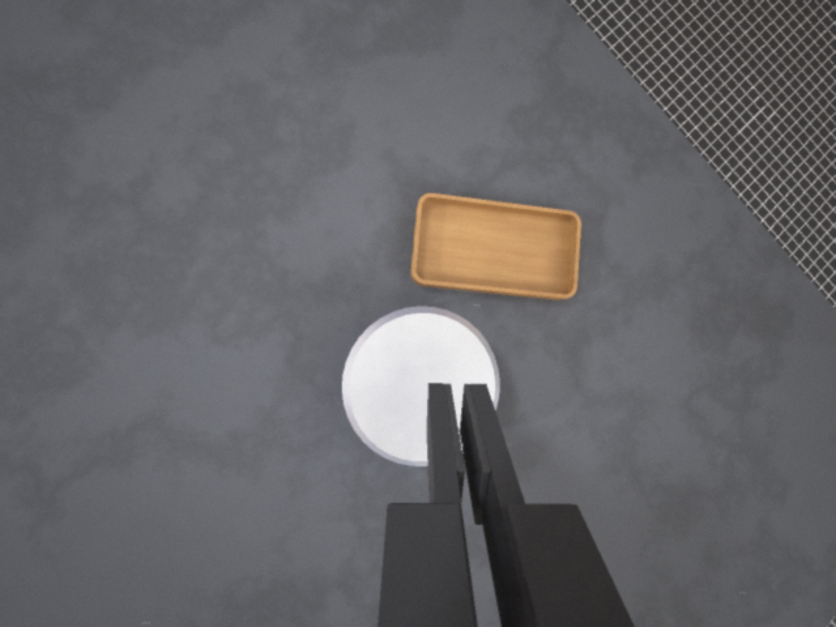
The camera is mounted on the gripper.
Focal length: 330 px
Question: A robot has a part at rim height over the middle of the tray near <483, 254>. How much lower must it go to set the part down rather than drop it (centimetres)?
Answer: 0.8

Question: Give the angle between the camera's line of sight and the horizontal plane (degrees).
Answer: 84

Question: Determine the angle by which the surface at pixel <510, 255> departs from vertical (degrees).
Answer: 90

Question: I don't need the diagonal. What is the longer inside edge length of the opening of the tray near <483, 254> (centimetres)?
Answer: 10.1

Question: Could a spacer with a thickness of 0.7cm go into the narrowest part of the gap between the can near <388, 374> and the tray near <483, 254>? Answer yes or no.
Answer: Yes

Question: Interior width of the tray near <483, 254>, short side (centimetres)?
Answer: 5.2

